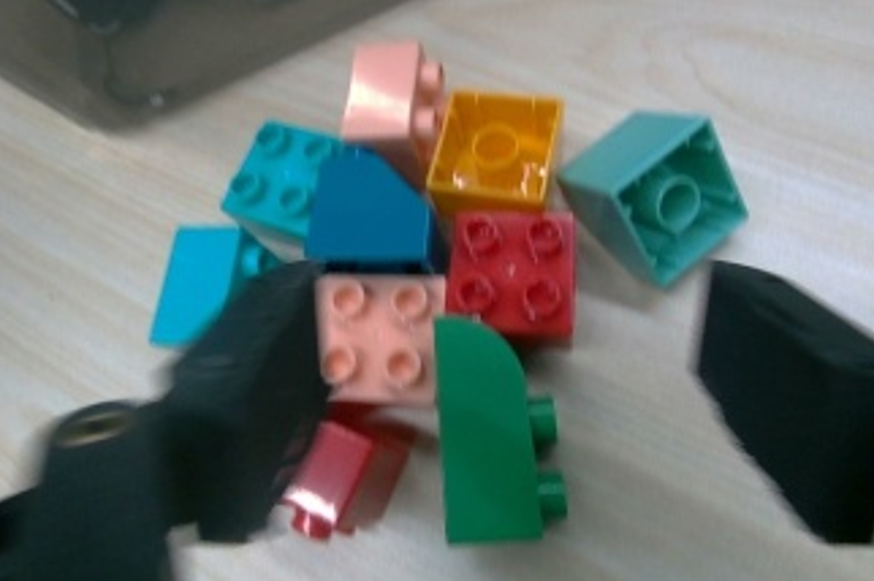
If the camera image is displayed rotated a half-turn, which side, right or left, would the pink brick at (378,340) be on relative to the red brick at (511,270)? right
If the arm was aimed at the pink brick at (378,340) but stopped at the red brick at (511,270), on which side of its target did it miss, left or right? right
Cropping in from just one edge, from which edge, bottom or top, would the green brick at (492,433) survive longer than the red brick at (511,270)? top
